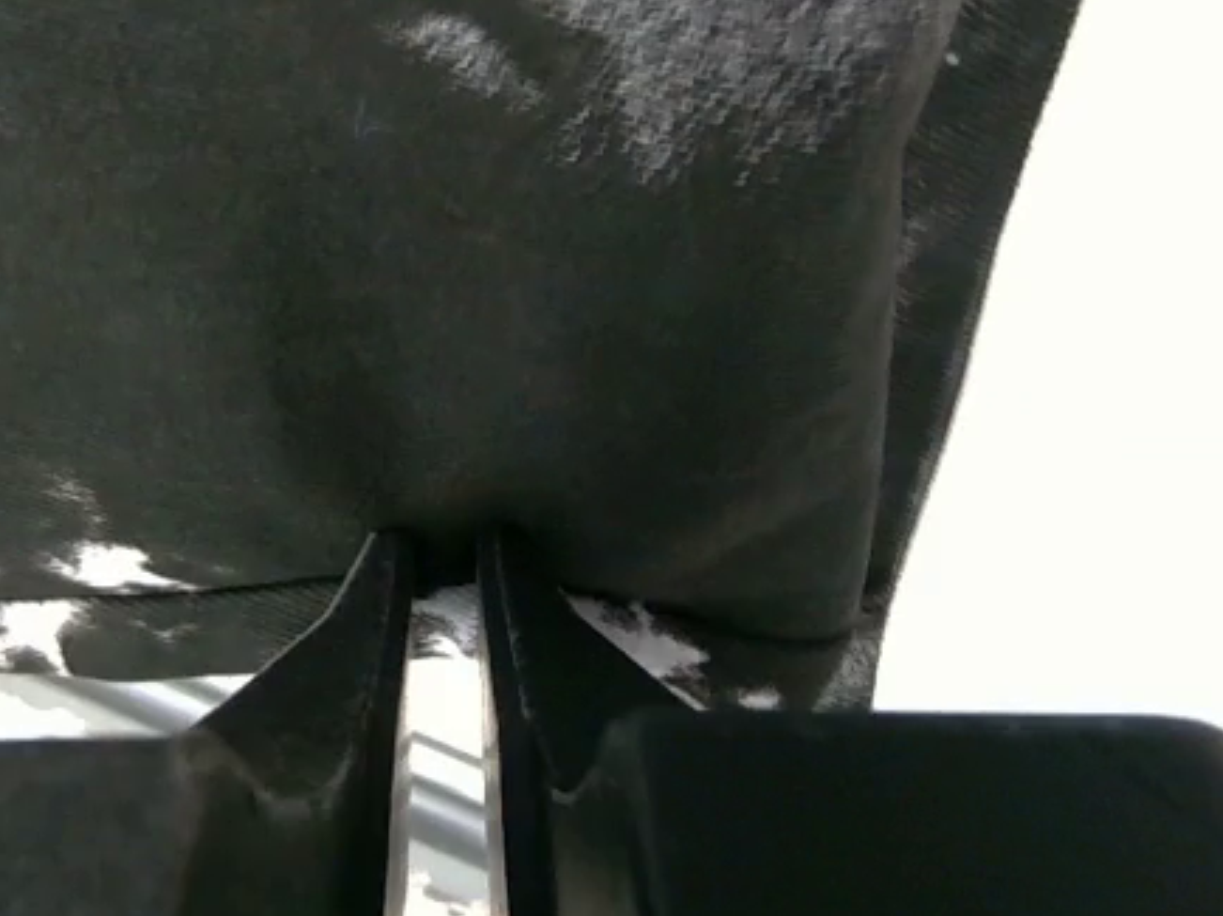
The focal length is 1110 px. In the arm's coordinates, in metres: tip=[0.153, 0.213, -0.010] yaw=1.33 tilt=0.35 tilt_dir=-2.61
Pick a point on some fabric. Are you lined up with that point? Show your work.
Fabric: pixel (153, 145)
Going straight down, the gripper lands at: (444, 550)
Gap right in the picture ≈ -0.029 m
Gap up in the picture ≈ 0.057 m
Picture right, in the arm's axes = (cos(yaw), sin(yaw)) = (cos(1.33), sin(1.33)) = (0.238, 0.971)
Picture up, in the arm's axes = (-sin(yaw), cos(yaw)) = (-0.971, 0.238)
Move = gap right * picture right + gap up * picture up = -0.029 * (0.238, 0.971) + 0.057 * (-0.971, 0.238) = (-0.062, -0.015) m
Target = tip + move = (0.153, 0.213) + (-0.062, -0.015) = (0.091, 0.198) m
Length of the move = sqrt((-0.062)^2 + (-0.015)^2) = 0.064 m
Lined up (within 0.02 m)? 0.064 >= 0.02, so no
